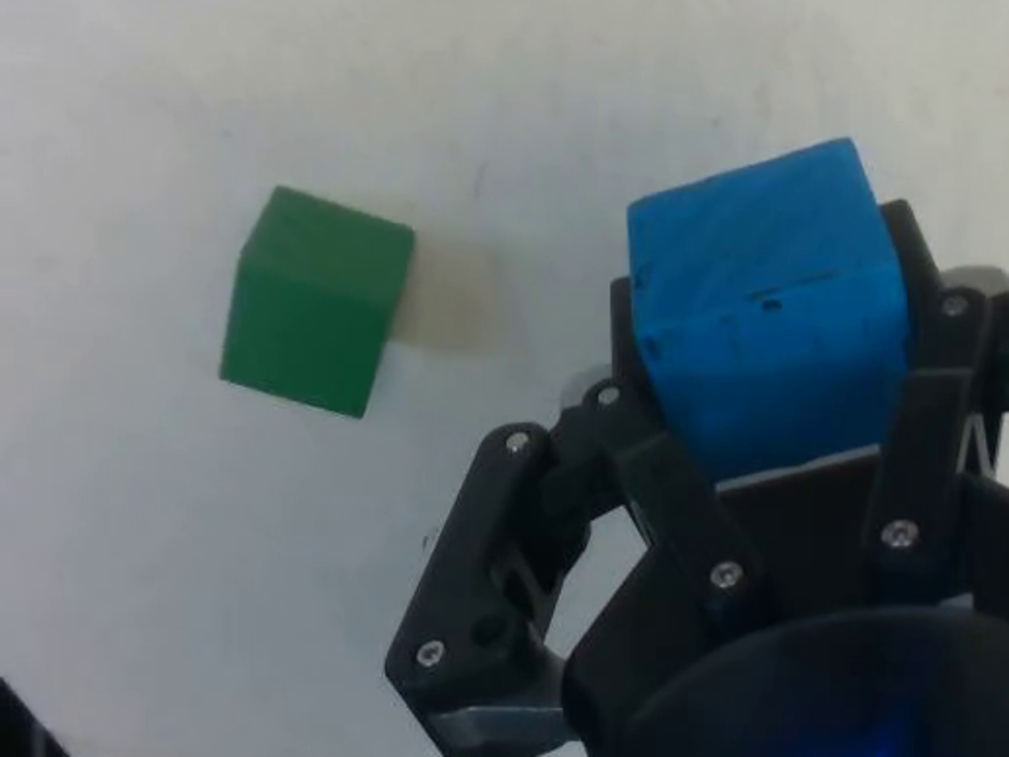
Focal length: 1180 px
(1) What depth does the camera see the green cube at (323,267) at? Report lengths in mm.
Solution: Maybe 383 mm.
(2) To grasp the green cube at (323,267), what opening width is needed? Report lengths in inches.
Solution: It's about 1.9 in across.
